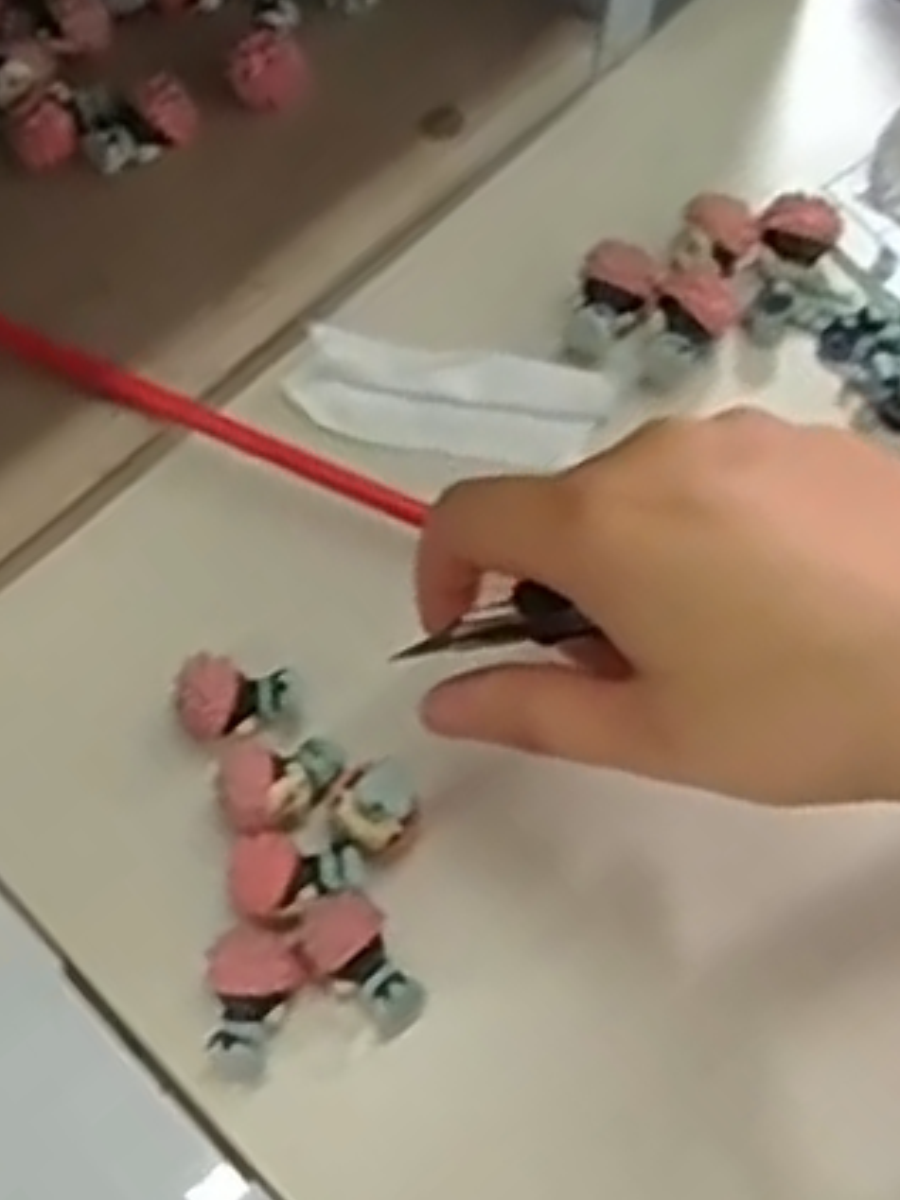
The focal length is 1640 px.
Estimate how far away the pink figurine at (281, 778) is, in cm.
36.5
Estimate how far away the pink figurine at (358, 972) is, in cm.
35.2
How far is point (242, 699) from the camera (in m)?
0.370
